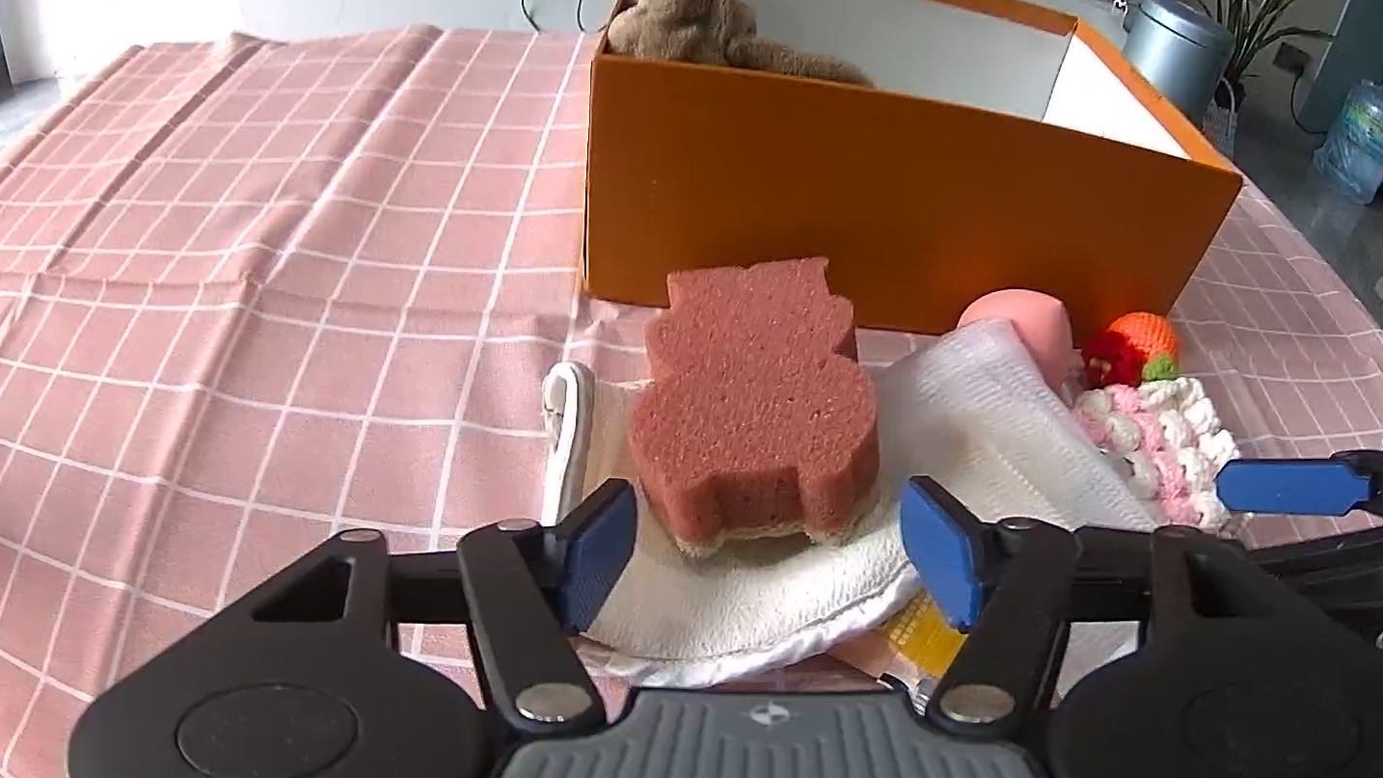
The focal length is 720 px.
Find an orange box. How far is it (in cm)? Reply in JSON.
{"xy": [862, 190], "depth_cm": 27.9}
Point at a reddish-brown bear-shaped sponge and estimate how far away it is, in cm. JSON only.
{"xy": [756, 392], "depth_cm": 21.9}
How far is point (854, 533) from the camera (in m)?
0.21
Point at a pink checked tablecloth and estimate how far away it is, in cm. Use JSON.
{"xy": [235, 257], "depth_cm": 28.5}
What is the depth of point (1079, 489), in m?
0.22
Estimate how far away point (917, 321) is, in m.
0.33
